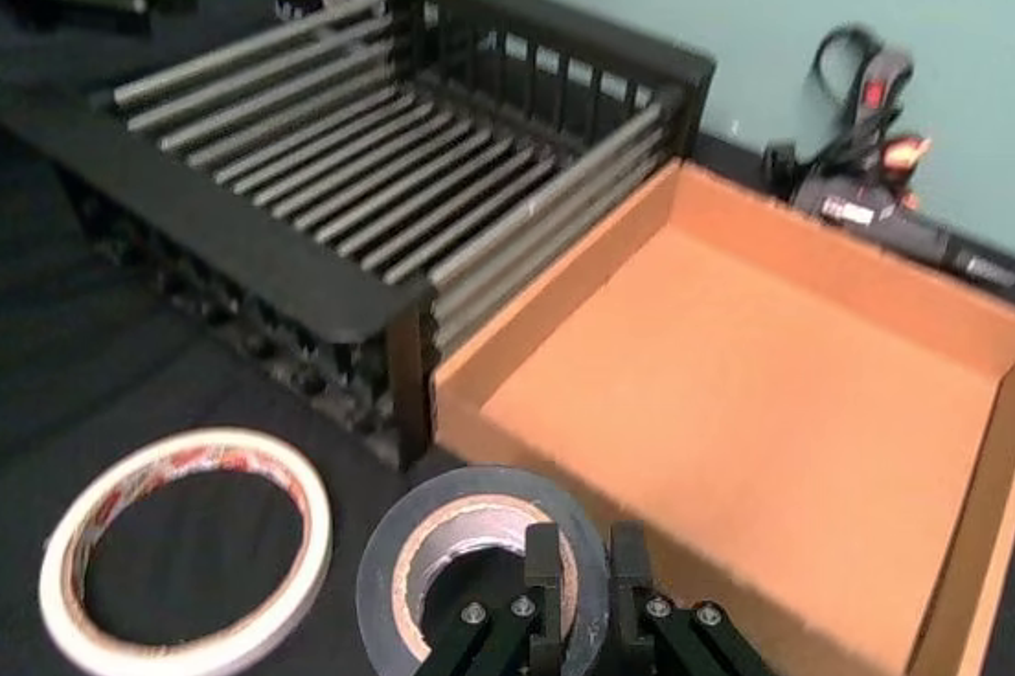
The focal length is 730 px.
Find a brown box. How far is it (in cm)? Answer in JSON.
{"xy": [815, 410], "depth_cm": 32.6}
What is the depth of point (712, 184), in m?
0.385
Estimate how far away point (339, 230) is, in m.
0.371
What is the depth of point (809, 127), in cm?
45.4
